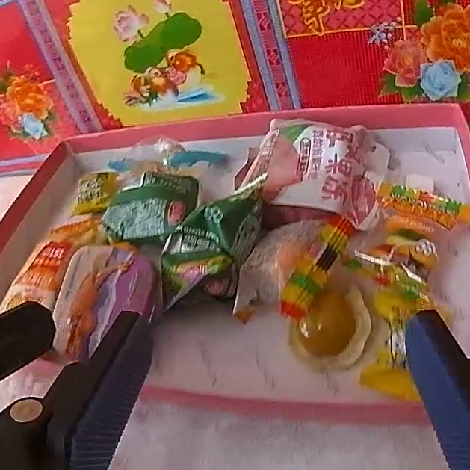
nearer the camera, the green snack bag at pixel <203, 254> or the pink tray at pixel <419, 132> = The green snack bag
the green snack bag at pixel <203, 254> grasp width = 5 centimetres
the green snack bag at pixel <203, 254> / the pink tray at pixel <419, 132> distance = 14 centimetres
